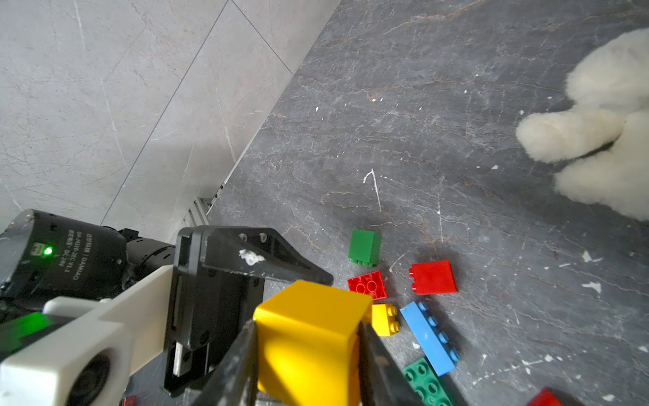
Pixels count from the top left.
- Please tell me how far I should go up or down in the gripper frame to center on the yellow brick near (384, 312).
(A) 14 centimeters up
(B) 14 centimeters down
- (B) 14 centimeters down
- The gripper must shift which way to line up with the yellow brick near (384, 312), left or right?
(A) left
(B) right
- (B) right
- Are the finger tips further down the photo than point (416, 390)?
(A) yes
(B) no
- (B) no
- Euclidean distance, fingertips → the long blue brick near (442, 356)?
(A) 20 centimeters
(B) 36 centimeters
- (A) 20 centimeters
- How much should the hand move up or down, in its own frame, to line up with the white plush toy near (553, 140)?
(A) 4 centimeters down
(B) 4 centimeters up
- (B) 4 centimeters up
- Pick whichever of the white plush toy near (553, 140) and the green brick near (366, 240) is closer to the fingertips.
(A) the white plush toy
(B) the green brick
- (B) the green brick
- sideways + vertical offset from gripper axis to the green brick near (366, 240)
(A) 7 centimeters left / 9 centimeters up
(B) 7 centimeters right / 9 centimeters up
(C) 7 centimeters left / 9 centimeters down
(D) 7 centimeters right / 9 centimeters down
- (D) 7 centimeters right / 9 centimeters down
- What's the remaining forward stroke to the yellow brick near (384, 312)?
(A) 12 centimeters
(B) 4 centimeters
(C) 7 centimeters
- (A) 12 centimeters
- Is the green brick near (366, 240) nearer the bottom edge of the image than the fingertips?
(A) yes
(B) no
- (B) no
